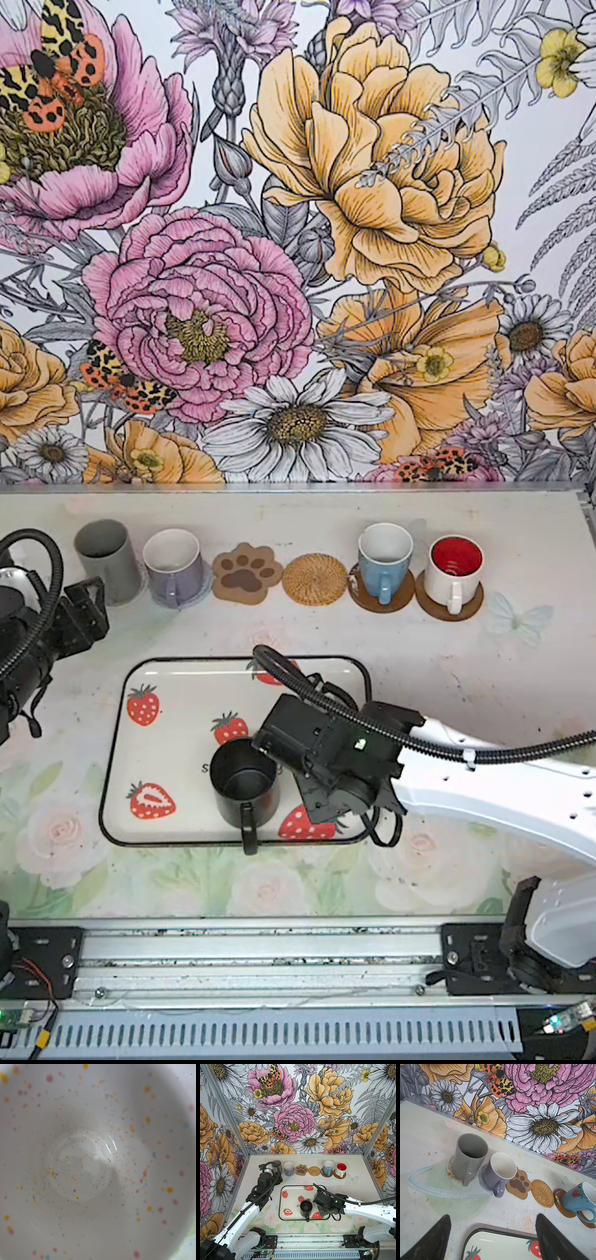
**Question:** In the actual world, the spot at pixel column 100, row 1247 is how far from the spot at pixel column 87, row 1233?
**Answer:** 1.6cm

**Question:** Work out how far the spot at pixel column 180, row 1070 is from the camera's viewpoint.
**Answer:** 19.4cm

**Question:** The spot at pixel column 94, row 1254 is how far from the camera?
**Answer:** 6.0cm

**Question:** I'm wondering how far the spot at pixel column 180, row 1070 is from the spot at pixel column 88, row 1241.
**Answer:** 25.4cm

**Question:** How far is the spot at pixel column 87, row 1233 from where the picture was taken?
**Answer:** 7.7cm

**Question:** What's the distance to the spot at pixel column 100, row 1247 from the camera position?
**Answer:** 6.5cm

